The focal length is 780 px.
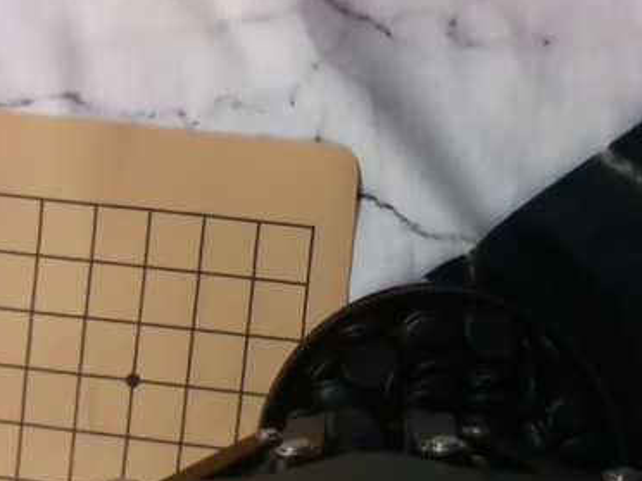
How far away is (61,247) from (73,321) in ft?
0.102

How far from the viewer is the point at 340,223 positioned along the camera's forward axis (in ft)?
1.043

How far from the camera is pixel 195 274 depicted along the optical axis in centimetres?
32.8

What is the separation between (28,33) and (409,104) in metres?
0.159

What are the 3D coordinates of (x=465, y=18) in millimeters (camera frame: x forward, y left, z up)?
(307, -58, 89)

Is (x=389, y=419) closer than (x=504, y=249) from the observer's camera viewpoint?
Yes

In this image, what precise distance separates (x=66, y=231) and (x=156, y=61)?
8.0cm

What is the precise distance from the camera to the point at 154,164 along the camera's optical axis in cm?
32.7

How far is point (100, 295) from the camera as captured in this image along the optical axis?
0.333m

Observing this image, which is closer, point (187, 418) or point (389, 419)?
point (389, 419)

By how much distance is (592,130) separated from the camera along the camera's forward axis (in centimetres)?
30.1

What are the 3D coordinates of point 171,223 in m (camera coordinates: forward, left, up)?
(0.327, 0.061, 0.007)

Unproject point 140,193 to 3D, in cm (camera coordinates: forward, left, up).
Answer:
(32.8, 7.4, 1.9)

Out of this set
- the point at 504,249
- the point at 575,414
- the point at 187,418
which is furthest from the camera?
the point at 187,418

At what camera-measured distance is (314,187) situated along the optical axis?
31.8cm

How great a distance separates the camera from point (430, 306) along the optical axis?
0.276m

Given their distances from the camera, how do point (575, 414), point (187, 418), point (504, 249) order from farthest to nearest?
point (187, 418) → point (504, 249) → point (575, 414)

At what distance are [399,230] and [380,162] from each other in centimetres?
2.8

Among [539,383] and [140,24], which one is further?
[140,24]

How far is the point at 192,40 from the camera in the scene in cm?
32.2

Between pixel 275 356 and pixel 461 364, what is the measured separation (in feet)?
0.274

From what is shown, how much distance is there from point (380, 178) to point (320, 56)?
0.182 ft

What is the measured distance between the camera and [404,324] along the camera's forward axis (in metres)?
0.278
